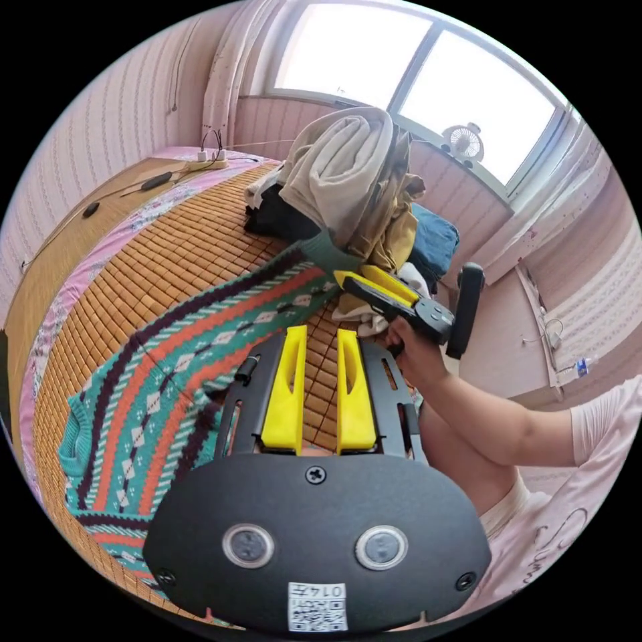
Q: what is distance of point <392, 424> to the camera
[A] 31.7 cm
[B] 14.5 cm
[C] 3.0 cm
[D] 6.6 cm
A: D
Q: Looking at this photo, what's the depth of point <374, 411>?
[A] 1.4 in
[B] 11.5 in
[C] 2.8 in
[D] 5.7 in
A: C
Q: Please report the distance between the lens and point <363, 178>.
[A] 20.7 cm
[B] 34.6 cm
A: A
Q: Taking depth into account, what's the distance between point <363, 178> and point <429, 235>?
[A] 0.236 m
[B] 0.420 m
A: B
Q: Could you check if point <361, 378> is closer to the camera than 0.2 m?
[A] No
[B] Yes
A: B
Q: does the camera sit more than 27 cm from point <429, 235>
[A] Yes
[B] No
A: A
